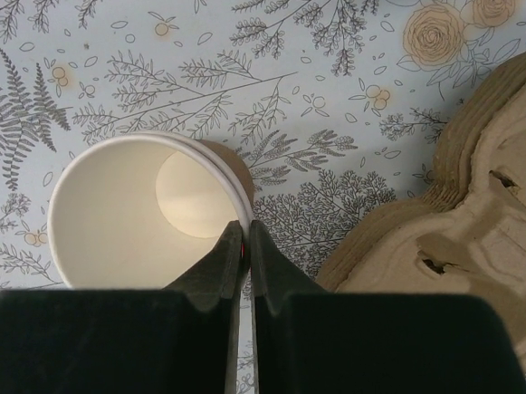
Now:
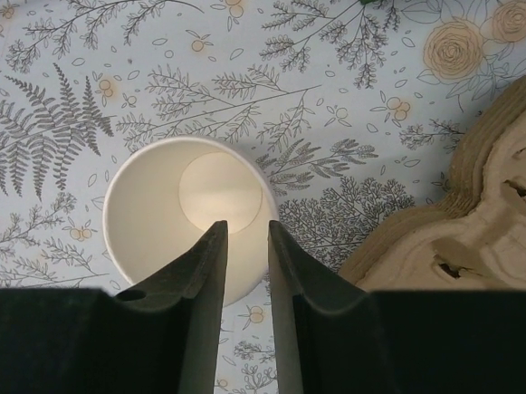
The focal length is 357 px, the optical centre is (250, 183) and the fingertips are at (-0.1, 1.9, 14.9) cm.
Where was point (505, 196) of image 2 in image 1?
[492, 186]
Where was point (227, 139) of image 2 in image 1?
[197, 132]
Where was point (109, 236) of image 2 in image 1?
[59, 243]
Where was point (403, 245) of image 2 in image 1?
[388, 242]
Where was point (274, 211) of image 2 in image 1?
[249, 209]
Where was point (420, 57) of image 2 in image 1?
[400, 42]
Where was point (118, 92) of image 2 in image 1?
[74, 81]
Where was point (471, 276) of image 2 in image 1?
[456, 272]
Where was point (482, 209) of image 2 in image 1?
[471, 202]
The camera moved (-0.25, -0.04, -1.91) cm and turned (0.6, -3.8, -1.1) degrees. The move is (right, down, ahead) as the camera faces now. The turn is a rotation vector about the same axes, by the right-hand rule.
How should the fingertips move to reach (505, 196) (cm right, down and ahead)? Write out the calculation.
In image 1: (492, 186)
Lens distortion: small
Without the rotation = (492, 186) rotated by (-0.6, 3.8, 1.1) degrees = (528, 195)
Shift in x = 528 − 505 = 23 px
Pixels from centre = 528 − 250 = 278 px
Depth = (focal length × move right − pixels from centre × move ahead) / shift = (357 × (-0.25) − 278 × (-1.91)) / 23 = (-89.25 − (-530.98)) / 23 = 441.73 / 23 = 19.2 cm
Right of the camera ≈ 13.9 cm
Down from the camera ≈ 0.7 cm
From the fingertips = (right, down, depth) − fingertips = (13.9, 0.7, 19.2) − (-0.1, 1.9, 14.9) = (14.0, -1.2, 4.3) cm
Would closing now pinch that exact spot? no
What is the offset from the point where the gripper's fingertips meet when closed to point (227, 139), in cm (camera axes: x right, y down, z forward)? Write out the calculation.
In image 1: (197, 132)
Lens distortion: small
Without the rotation = (197, 132) rotated by (-0.6, 3.8, 1.1) degrees = (222, 135)
Shift in x = 222 − 227 = -5 px, too small to triangulate
Depth by eye ≈ 26.9 cm
Right of the camera = (x − centre x) × depth / focal length = (227 − 250) × 26.9 / 357 = -1.7 cm
Down from the camera = (y − centre y) × depth / focal length = (139 − 183) × 26.9 / 357 = -3.3 cm
From the fingertips = (right, down, depth) − fingertips = (-1.7, -3.3, 26.9) − (-0.1, 1.9, 14.9) = (-1.6, -5.2, 12.0) cm
Would closing now pinch that exact spot? no
